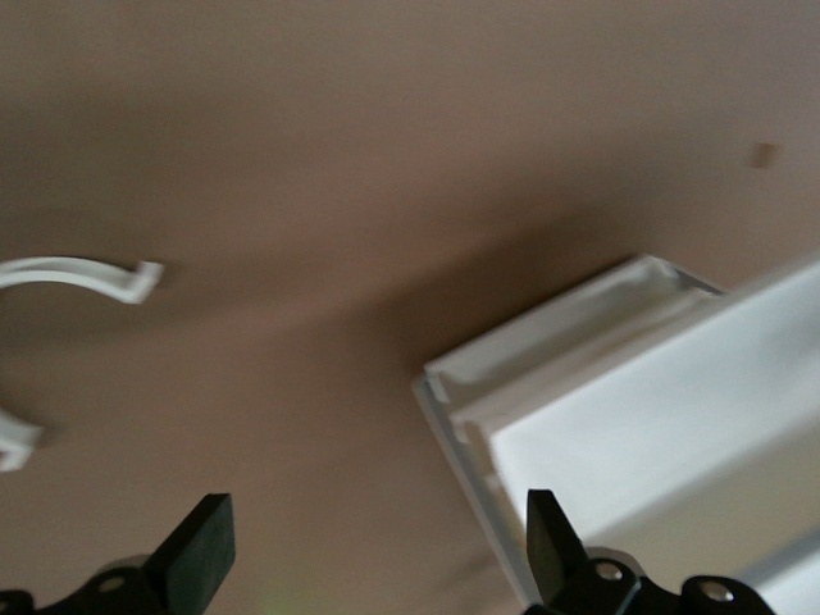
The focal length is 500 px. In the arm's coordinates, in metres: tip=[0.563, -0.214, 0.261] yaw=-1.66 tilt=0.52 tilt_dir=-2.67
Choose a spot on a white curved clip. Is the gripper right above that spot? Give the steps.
White curved clip: pixel (130, 287)
Where the gripper would land: (299, 232)
Gap right in the image ≈ -0.124 m
Gap up in the image ≈ -0.019 m
Image right, in the arm's axes = (cos(yaw), sin(yaw)) = (cos(-1.66), sin(-1.66)) = (-0.089, -0.996)
Image up, in the arm's axes = (-sin(yaw), cos(yaw)) = (0.996, -0.089)
Move = gap right × image right + gap up × image up = -0.124 × (-0.089, -0.996) + (-0.019) × (0.996, -0.089) = (-0.008, 0.125) m
New position = tip + move = (0.563, -0.214) + (-0.008, 0.125) = (0.555, -0.089) m
Distance to move = √((-0.008)² + 0.125²) = 0.125 m
Lined up (within 0.02 m)? 0.125 ≥ 0.02, so no
